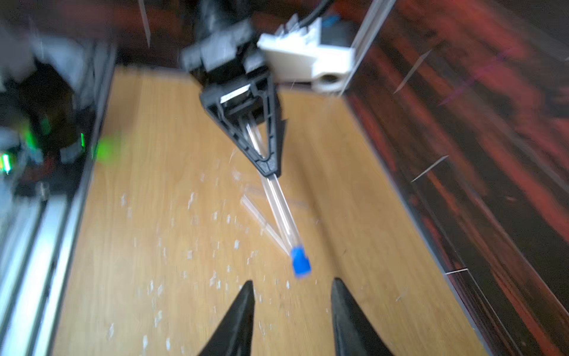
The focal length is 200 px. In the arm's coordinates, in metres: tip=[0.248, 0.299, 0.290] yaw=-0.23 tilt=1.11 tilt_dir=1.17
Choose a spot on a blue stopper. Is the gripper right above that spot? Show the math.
Blue stopper: pixel (301, 263)
Where the gripper would land: (229, 317)
Error right in the picture ≈ 0.033 m
Error up in the picture ≈ 0.028 m
Picture right, in the arm's axes = (cos(yaw), sin(yaw)) = (cos(-0.23), sin(-0.23)) = (0.974, -0.228)
Picture up, in the arm's axes = (-sin(yaw), cos(yaw)) = (0.228, 0.974)
Move = error right × picture right + error up × picture up = 0.033 × (0.974, -0.228) + 0.028 × (0.228, 0.974) = (0.039, 0.020) m
Target = tip + move = (0.248, 0.299) + (0.039, 0.020) = (0.287, 0.319) m
Distance to move = √(0.039² + 0.020²) = 0.044 m
Lined up (within 0.02 m)? 0.044 ≥ 0.02, so no
